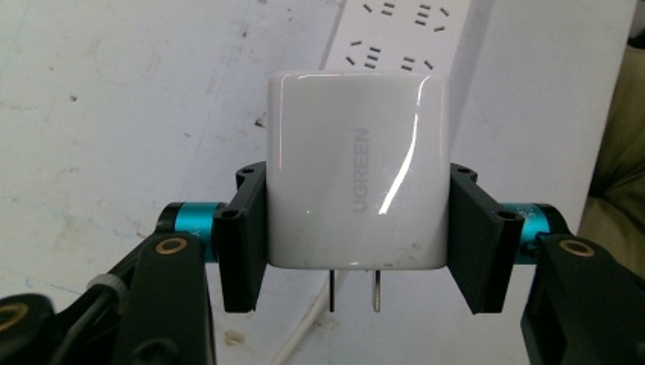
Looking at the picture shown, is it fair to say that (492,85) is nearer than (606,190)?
Yes

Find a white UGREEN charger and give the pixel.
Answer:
[355, 168]

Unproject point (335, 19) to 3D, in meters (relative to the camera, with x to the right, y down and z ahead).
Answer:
(0.010, -0.134, 0.268)

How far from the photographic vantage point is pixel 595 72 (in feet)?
0.851

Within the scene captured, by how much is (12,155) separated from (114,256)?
0.119 m

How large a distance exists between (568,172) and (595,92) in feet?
0.226

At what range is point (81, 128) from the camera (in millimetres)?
265

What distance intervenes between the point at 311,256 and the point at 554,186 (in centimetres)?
24.2

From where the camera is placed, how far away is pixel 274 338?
246mm

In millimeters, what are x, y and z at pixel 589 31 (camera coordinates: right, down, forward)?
(214, -122, 263)

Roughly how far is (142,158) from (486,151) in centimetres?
27.0

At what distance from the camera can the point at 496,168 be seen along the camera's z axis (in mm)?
254

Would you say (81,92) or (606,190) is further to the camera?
(606,190)

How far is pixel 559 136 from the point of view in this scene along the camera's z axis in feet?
0.837

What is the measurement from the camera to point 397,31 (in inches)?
9.30

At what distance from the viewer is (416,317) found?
0.245 meters

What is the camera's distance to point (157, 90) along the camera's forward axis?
0.267m

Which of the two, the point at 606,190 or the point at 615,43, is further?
the point at 606,190
